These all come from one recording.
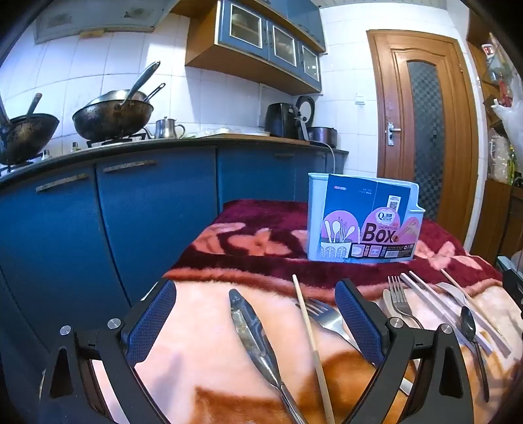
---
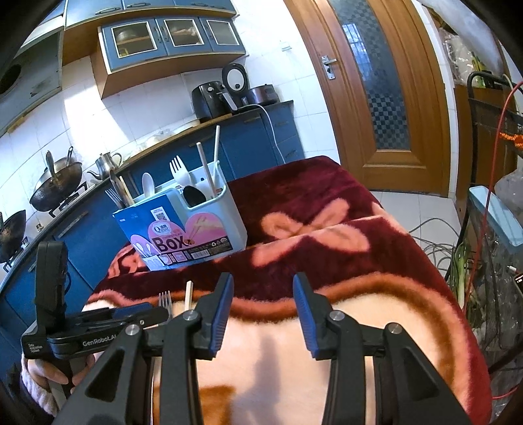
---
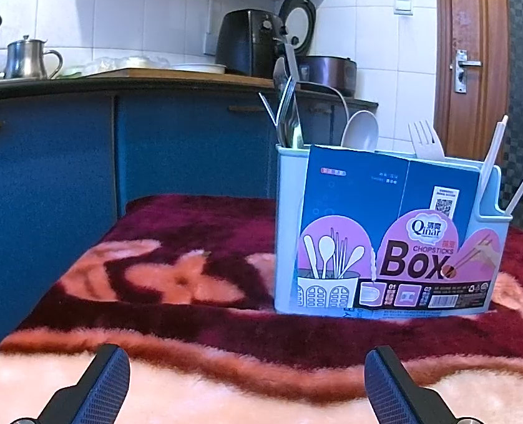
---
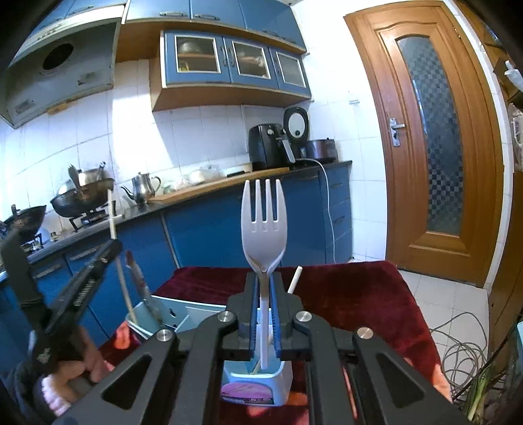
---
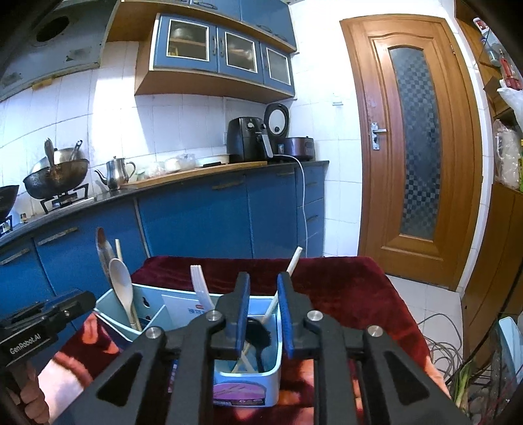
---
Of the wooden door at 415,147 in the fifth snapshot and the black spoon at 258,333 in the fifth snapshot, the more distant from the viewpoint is the wooden door.
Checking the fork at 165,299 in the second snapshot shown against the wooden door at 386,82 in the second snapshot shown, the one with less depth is the fork.
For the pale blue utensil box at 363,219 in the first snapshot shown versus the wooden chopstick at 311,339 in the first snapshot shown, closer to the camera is the wooden chopstick.
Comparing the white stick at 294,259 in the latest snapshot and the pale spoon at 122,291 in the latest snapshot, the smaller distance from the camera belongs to the white stick.
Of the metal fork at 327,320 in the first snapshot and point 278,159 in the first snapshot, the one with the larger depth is point 278,159 in the first snapshot.
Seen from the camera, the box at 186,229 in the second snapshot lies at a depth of 9.8 inches.
